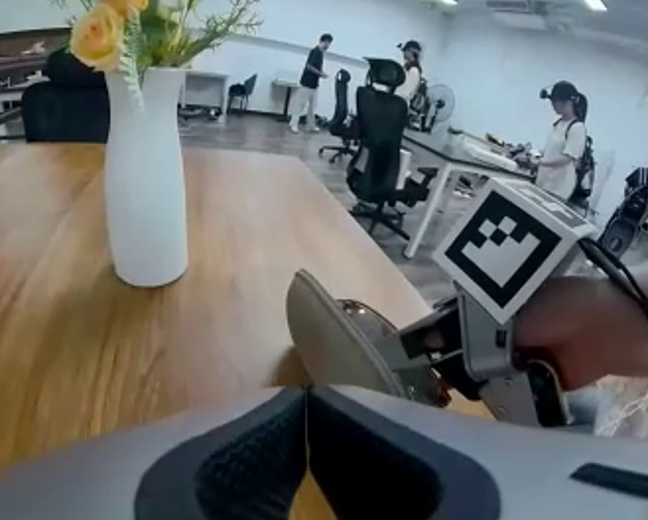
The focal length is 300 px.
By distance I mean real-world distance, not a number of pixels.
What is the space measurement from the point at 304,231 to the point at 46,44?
18.631 ft

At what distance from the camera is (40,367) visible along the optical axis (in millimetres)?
196

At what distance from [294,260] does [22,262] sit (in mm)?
382

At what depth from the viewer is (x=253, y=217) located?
0.519m

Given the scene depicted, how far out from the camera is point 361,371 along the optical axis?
0.596 ft

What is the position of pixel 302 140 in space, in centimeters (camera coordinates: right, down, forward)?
(-30.3, -176.8, 417.9)

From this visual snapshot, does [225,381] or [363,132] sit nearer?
[225,381]

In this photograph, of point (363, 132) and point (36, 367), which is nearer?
point (36, 367)

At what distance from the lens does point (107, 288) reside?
298mm

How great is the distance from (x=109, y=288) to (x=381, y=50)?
5.952m

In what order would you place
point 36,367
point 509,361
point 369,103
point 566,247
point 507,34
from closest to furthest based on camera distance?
point 566,247 → point 509,361 → point 36,367 → point 369,103 → point 507,34

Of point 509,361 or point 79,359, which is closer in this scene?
point 509,361

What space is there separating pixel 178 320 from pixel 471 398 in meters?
0.290

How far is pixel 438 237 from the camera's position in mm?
2458

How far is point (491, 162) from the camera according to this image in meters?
1.952

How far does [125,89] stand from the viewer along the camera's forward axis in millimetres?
202

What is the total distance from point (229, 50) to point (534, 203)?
17.954ft

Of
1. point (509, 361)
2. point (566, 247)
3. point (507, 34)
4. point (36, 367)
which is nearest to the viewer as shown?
point (566, 247)

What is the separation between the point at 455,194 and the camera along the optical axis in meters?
3.798

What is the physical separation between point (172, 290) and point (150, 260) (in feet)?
0.149

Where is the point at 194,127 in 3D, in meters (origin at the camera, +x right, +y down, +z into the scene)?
(-1.785, -1.853, 3.647)

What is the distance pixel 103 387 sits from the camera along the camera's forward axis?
209mm

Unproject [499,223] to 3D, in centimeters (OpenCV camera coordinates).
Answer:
(10.7, -2.1, 16.8)
